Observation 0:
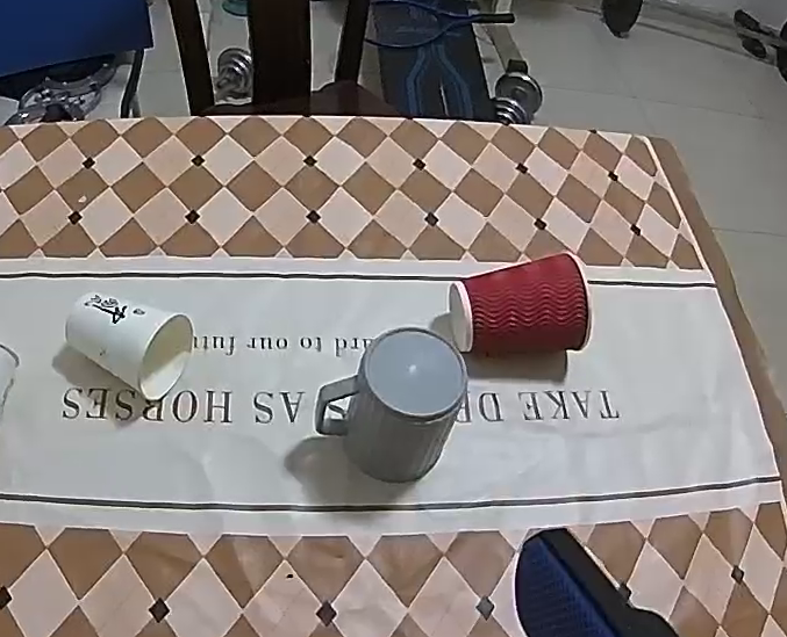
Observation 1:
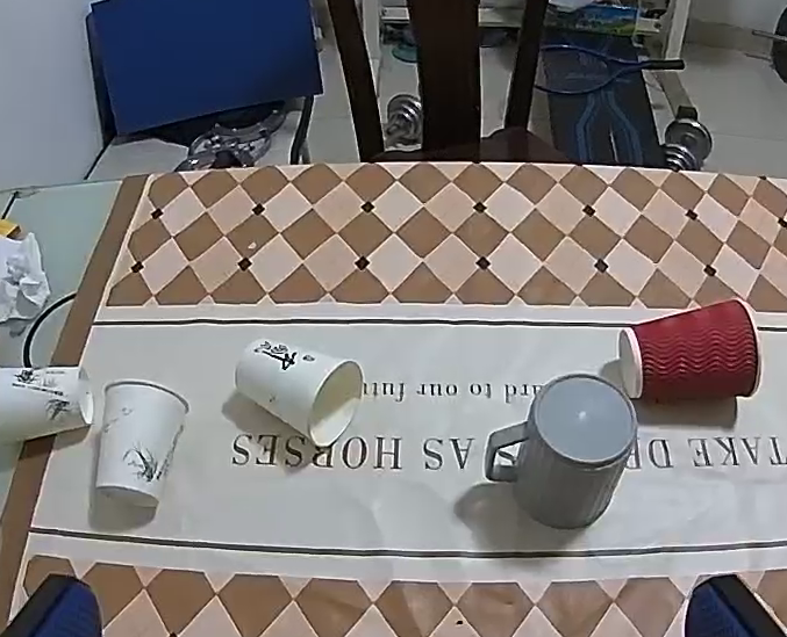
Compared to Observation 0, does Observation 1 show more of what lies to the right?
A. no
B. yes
A
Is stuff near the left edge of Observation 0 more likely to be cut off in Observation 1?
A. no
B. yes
A
